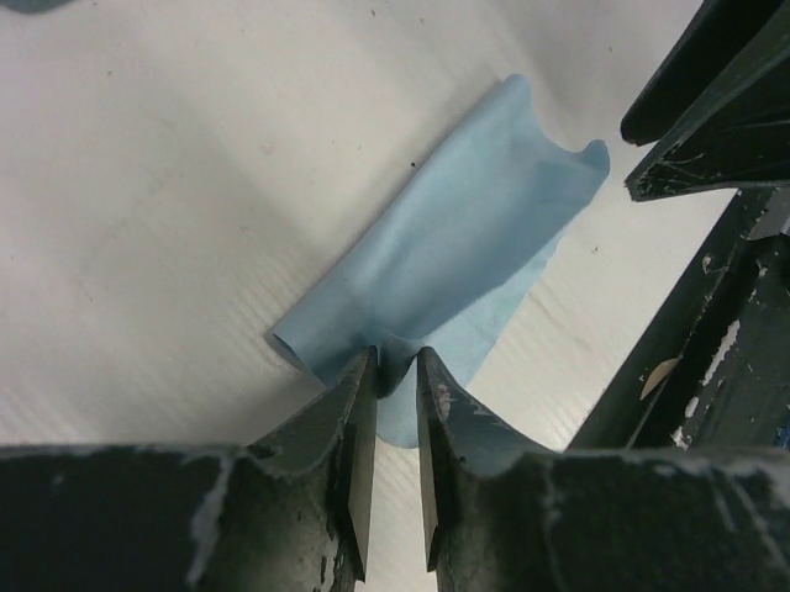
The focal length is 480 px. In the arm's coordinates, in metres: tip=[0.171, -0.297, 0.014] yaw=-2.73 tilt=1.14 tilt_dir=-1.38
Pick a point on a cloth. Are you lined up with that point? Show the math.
Cloth: at (457, 247)
Where the gripper would land, going straight down: (390, 358)
Gap right in the image ~ 0.027 m
Gap up in the image ~ 0.041 m
Image right, in the arm's axes = (cos(yaw), sin(yaw)) = (cos(-2.73), sin(-2.73)) = (-0.916, -0.400)
Image up, in the arm's axes = (-sin(yaw), cos(yaw)) = (0.400, -0.916)
Move = gap right * image right + gap up * image up = 0.027 * (-0.916, -0.400) + 0.041 * (0.400, -0.916) = (-0.008, -0.048) m
Goal = tip + move = (0.171, -0.297) + (-0.008, -0.048) = (0.163, -0.345) m
Length of the move = sqrt((-0.008)**2 + (-0.048)**2) = 0.049 m
Lined up (within 0.02 m)? 0.049 >= 0.02, so no
